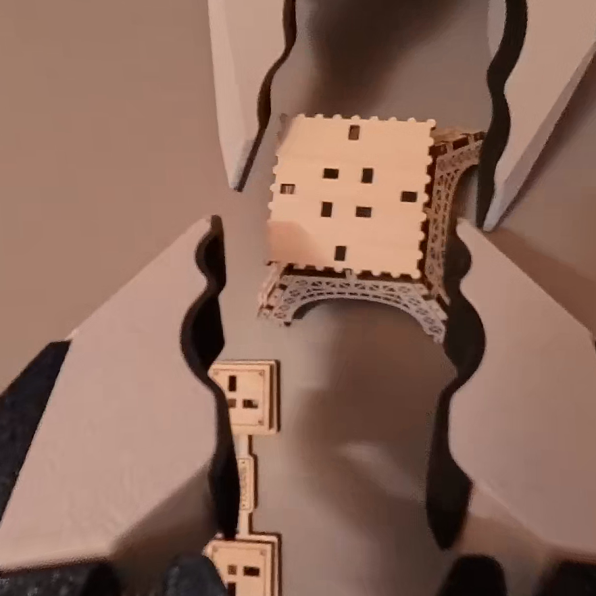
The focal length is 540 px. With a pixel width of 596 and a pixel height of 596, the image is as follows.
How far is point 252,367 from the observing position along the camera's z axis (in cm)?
19.0

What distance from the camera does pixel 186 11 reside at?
0.213 m

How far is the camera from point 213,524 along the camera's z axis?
0.075 metres

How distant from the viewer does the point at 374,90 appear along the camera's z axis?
0.192 m

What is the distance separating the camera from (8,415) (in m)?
0.083

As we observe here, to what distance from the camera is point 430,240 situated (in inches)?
6.21

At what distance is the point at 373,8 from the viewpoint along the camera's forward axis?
0.194m

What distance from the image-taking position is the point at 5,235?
226mm

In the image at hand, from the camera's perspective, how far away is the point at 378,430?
0.184 m
